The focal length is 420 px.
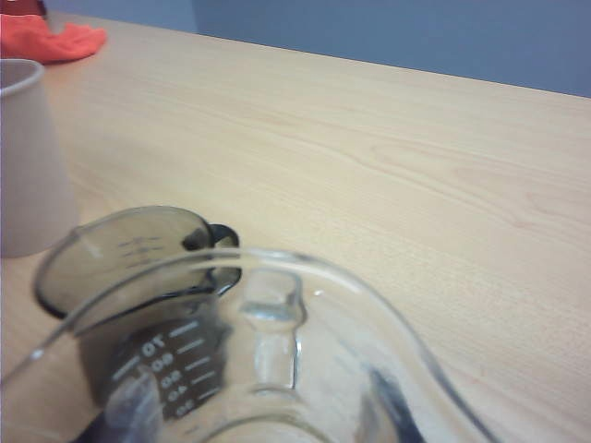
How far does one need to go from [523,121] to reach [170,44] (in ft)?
1.62

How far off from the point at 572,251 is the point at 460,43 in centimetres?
142.4

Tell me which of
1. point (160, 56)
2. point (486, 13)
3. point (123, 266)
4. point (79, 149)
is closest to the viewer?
point (123, 266)

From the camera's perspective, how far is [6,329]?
200mm

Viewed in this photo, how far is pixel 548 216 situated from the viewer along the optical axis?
0.25 metres

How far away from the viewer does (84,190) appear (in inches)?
11.81

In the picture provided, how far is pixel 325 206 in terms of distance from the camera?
272mm

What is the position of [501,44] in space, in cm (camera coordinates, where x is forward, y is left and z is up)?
(136.3, -64.9, 56.7)

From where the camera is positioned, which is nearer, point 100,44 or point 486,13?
point 100,44

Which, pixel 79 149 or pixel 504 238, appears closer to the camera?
pixel 504 238

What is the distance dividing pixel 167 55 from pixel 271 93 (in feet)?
0.73

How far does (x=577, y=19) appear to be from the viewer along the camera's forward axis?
1.20 meters

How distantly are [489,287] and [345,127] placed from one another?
0.661 feet

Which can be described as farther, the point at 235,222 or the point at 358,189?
the point at 358,189

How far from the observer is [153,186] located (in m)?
0.30

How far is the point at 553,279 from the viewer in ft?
0.69

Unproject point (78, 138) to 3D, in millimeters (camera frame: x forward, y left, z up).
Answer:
(371, 195, 71)

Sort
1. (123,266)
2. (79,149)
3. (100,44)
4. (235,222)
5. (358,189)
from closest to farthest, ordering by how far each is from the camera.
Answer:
(123,266) < (235,222) < (358,189) < (79,149) < (100,44)

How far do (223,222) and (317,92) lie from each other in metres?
0.23

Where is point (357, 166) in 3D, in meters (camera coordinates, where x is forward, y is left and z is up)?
(0.311, -0.042, 0.040)

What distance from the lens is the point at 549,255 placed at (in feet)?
0.74

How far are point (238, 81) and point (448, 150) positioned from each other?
0.856 ft

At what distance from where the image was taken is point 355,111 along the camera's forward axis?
392 millimetres
